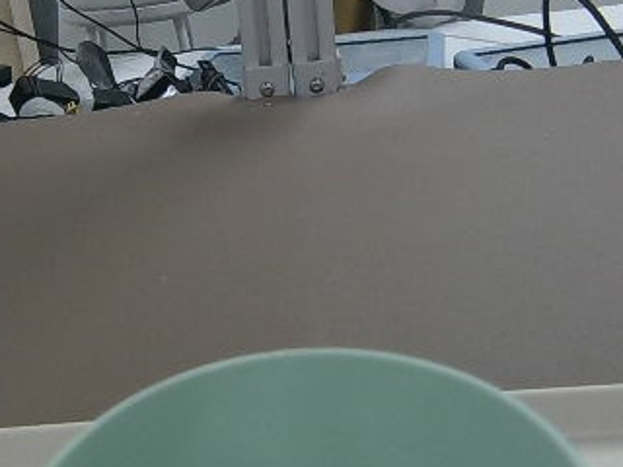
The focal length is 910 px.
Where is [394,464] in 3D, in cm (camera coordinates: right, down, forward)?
(1.4, 3.8, 15.2)

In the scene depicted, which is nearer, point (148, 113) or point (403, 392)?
point (403, 392)

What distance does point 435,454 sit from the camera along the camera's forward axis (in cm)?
14.8

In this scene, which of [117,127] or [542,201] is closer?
[542,201]

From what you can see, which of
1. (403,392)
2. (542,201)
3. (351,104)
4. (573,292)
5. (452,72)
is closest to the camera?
(403,392)

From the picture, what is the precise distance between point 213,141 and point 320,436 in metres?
0.407

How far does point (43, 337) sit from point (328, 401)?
0.216m

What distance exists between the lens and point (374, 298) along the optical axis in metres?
0.351

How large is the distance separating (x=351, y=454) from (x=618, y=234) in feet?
0.857

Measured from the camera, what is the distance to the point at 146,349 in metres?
0.328

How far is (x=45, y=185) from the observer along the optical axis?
0.499 meters

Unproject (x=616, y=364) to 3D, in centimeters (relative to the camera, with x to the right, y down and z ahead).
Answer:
(9.7, 4.2, 29.7)

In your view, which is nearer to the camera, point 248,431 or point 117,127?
point 248,431

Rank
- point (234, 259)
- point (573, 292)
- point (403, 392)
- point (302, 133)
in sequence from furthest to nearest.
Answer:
point (302, 133) → point (234, 259) → point (573, 292) → point (403, 392)

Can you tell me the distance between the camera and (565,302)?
1.104 ft

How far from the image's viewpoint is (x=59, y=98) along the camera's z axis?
0.795 m

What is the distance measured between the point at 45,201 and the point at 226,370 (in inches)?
13.90

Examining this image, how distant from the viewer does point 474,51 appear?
1.000 metres

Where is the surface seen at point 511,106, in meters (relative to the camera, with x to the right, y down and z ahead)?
(0.122, -0.078, 0.562)

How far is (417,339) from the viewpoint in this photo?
1.049 ft

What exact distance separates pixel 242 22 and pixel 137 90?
351 millimetres

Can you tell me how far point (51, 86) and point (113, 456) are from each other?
0.710 m

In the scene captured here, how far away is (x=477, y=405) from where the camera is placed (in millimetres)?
140
